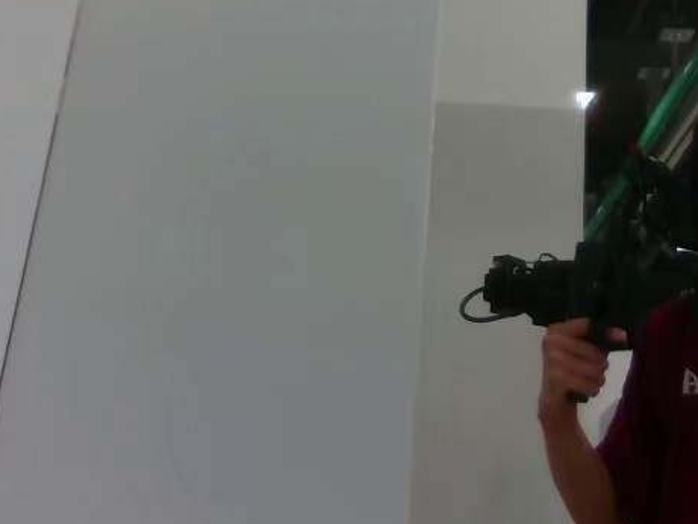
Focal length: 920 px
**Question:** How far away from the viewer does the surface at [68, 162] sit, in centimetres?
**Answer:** It's roughly 92.5cm from the lens.

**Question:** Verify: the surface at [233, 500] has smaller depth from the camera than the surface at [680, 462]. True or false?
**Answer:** true

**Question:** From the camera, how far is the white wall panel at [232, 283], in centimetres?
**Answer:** I'd say 89.9cm.

